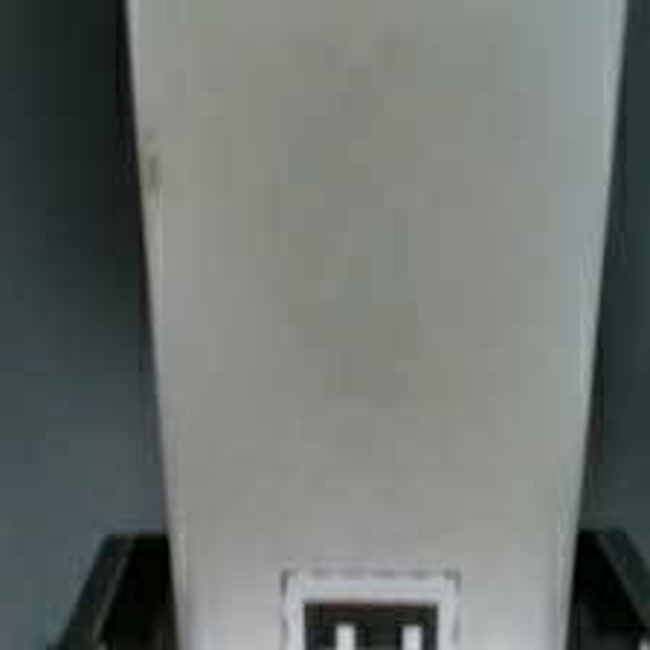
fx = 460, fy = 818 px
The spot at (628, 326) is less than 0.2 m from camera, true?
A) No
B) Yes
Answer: B) Yes
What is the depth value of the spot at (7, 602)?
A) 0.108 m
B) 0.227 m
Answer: A) 0.108 m
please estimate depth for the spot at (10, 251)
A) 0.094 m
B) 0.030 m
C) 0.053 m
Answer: A) 0.094 m
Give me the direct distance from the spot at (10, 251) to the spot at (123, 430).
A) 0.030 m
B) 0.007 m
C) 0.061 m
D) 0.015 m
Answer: A) 0.030 m
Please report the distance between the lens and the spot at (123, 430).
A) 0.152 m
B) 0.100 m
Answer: B) 0.100 m
